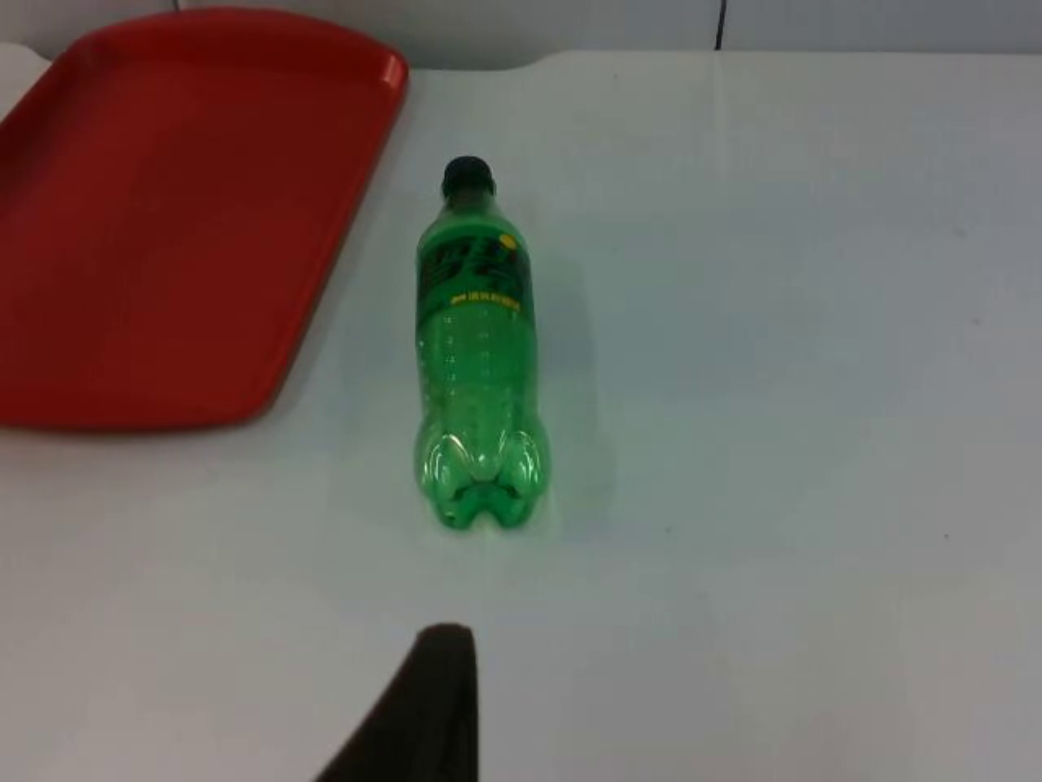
> camera frame is x right, y down, z forward. where is the bottle, in cm?
(-1.6, 1.7, 43.7)
